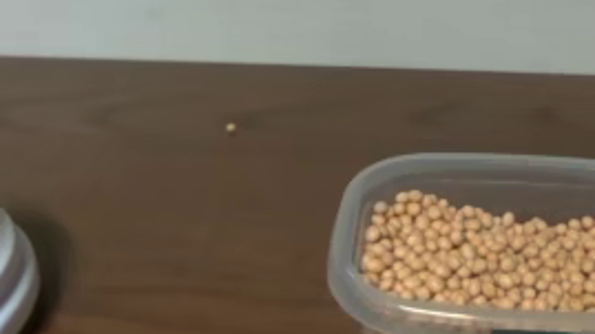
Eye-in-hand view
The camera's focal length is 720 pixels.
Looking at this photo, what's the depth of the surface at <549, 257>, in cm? approximately 29.5 centimeters
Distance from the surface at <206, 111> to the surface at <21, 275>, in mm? approximately 226 millimeters
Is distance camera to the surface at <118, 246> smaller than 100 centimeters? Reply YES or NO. YES
